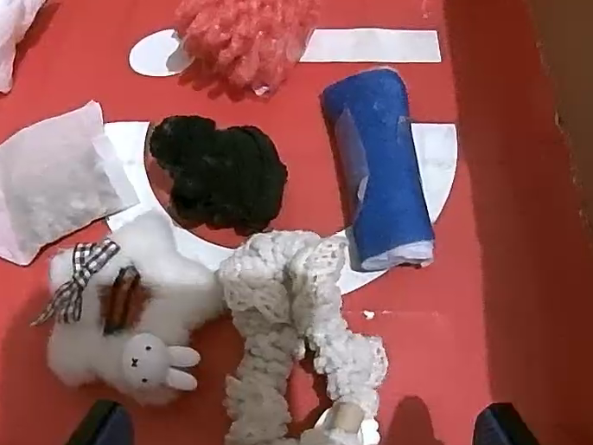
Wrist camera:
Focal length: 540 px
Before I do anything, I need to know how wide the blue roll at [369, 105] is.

2.4 cm.

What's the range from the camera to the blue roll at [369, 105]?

17.8 cm.

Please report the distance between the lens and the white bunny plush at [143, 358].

14.4 cm.

